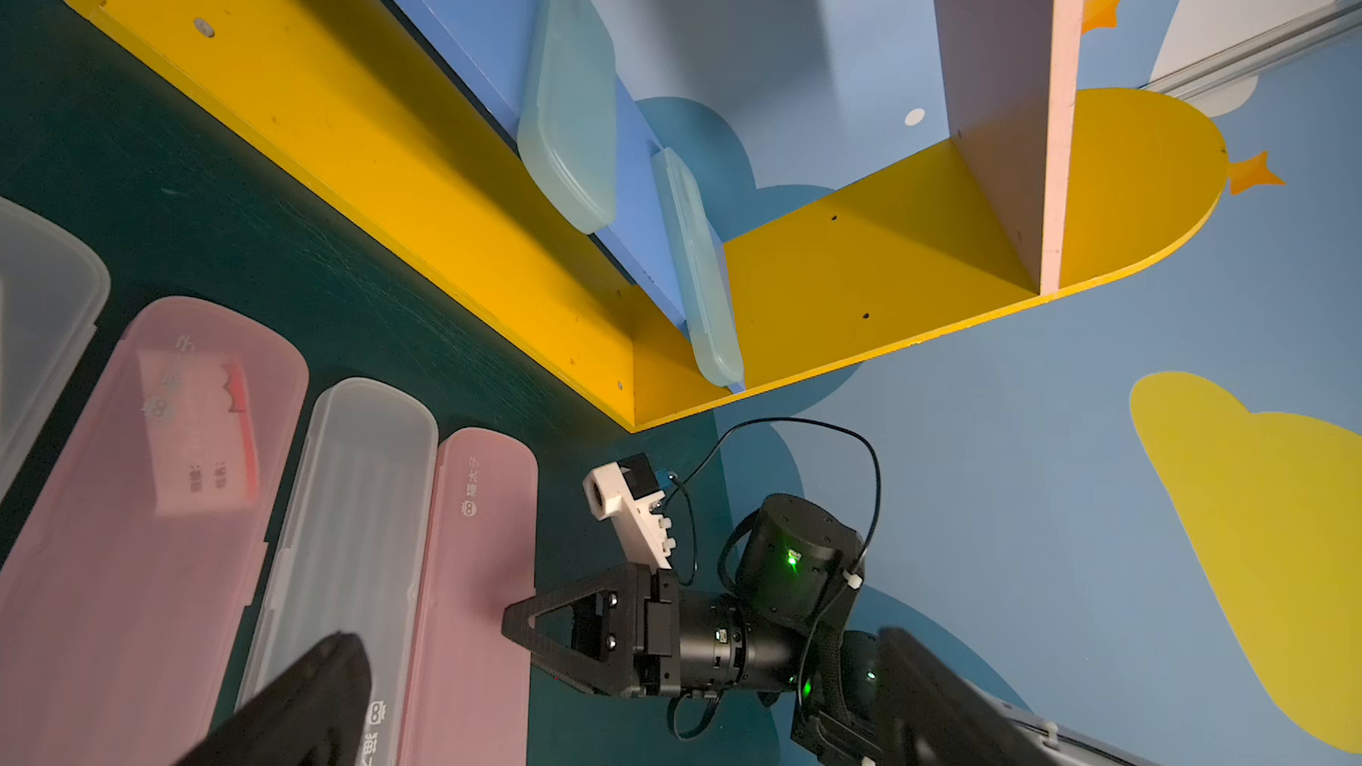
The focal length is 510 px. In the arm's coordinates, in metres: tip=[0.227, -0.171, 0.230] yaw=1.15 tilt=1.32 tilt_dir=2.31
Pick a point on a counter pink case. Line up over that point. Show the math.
Counter pink case: at (85, 675)
Spot straight below the gripper: (140, 693)
Gap right in the image ≈ -0.018 m
Gap up in the image ≈ 0.004 m
Image right, in the arm's axes = (cos(yaw), sin(yaw)) = (cos(1.15), sin(1.15)) = (0.408, 0.913)
Image up, in the arm's axes = (-sin(yaw), cos(yaw)) = (-0.913, 0.408)
Move = gap right × image right + gap up × image up = -0.018 × (0.408, 0.913) + 0.004 × (-0.913, 0.408) = (-0.011, -0.015) m
Target = tip + move = (0.227, -0.171) + (-0.011, -0.015) = (0.216, -0.186) m
Distance to move = √((-0.011)² + (-0.015)²) = 0.019 m
Lined up before moving (within 0.02 m)? 0.019 < 0.02, so yes
